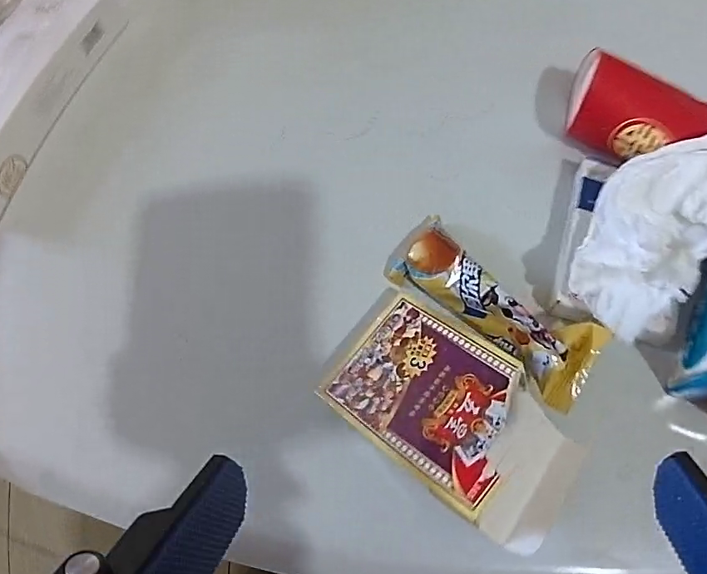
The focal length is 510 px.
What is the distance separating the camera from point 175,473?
231 mm

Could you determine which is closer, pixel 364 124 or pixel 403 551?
pixel 403 551

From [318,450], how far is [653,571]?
0.172 meters

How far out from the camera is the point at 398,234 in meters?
0.255

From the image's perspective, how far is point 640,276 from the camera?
0.612 feet

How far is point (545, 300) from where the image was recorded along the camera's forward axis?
0.766 feet

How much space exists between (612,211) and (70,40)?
370mm

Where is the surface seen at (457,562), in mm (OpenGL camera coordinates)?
(42, -123, -202)

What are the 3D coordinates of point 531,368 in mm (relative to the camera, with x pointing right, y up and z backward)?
(73, -34, -198)

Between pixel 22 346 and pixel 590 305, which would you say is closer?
pixel 590 305

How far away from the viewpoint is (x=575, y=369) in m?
0.190

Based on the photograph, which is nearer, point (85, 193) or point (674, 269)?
point (674, 269)

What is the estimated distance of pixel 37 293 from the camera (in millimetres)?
276

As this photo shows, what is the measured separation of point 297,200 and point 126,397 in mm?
138

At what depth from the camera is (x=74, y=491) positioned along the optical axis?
0.235 metres

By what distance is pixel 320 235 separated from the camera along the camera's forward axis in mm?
260

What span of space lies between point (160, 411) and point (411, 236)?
15.5 centimetres

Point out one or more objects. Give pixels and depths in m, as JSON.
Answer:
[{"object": "flat card box", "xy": [447, 420], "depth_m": 0.184}, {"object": "glossy worktop", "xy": [289, 104], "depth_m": 0.291}]
